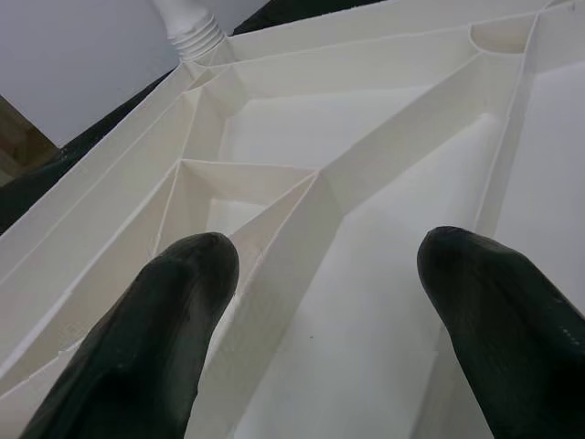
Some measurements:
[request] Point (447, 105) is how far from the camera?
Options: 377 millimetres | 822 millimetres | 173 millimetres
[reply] 173 millimetres
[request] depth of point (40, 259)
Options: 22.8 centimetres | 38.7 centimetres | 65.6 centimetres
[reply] 22.8 centimetres
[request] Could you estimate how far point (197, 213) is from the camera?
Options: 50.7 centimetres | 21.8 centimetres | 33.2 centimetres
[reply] 21.8 centimetres
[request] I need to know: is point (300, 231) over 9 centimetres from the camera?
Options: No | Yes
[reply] Yes
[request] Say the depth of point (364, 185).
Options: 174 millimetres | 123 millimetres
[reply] 174 millimetres
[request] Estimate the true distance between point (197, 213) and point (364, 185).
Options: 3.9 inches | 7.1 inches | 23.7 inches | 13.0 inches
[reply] 3.9 inches
